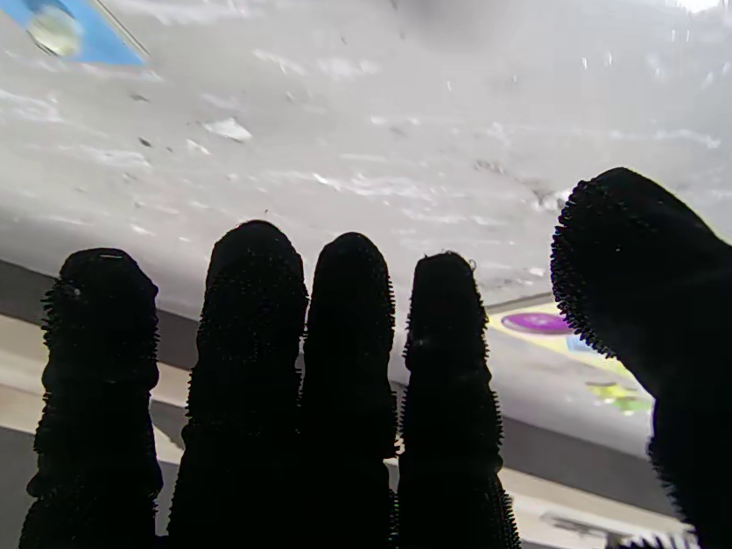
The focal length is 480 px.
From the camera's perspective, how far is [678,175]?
169 mm

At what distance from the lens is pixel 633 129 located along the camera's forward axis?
153mm

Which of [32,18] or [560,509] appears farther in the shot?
[560,509]

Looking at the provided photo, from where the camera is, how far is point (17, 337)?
1.423 feet

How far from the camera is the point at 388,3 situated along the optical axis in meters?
0.124

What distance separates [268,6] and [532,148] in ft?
0.314

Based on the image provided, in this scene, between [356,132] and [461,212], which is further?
[461,212]

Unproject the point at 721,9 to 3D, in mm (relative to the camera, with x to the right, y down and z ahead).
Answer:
(78, -59, 114)

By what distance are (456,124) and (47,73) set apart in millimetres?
149

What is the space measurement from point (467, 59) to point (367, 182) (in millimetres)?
76

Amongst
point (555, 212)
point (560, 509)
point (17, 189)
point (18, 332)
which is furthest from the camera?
point (560, 509)

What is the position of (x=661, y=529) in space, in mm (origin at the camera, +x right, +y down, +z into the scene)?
(565, 491, 958)

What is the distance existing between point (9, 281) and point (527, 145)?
49.0 cm

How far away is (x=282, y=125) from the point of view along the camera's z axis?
17.6 centimetres

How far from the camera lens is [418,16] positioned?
0.126m

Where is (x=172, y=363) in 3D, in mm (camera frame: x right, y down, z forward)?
(-215, 100, 514)

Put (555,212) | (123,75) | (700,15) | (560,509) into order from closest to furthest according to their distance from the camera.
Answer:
(700,15)
(123,75)
(555,212)
(560,509)

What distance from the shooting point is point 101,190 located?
0.256 meters

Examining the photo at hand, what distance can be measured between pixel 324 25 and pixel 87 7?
70mm

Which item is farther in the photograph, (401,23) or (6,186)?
(6,186)

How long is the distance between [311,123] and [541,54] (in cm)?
7.8

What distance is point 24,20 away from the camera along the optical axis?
0.142m

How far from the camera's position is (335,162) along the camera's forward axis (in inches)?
7.68
